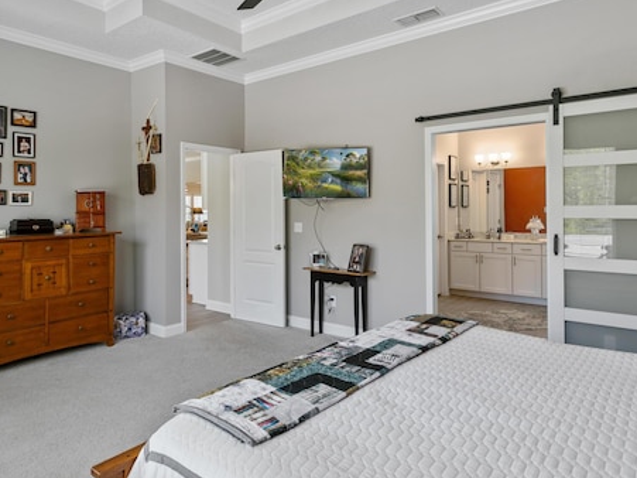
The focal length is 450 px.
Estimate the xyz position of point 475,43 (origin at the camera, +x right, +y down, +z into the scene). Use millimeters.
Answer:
(1337, -1676, 3842)

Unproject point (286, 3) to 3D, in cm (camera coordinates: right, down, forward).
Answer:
(-30, -218, 409)

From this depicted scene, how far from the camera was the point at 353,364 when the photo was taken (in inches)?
81.3

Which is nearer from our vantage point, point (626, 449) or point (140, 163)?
point (626, 449)

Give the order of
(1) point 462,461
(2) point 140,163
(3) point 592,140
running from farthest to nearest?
(2) point 140,163, (3) point 592,140, (1) point 462,461

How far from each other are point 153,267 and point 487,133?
5.16m

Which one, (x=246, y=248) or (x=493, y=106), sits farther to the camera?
(x=246, y=248)

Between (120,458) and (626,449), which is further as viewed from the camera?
(120,458)

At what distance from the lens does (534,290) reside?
20.2ft

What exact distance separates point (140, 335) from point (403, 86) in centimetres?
369

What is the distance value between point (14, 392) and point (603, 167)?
4630mm

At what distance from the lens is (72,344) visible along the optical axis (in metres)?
4.16

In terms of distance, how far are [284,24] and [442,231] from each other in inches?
154

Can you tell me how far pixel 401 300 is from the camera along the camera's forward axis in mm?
4398

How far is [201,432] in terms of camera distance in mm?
1479

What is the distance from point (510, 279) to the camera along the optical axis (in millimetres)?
6350

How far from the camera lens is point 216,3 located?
4094mm

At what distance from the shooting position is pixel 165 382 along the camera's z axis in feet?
11.7

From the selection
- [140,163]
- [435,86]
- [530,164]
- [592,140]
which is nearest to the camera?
[592,140]

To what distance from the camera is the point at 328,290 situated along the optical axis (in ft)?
16.1

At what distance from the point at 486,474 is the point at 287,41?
4069 mm

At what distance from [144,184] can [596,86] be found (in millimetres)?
4183

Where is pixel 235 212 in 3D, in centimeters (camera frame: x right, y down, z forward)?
(-100, -32, 542)
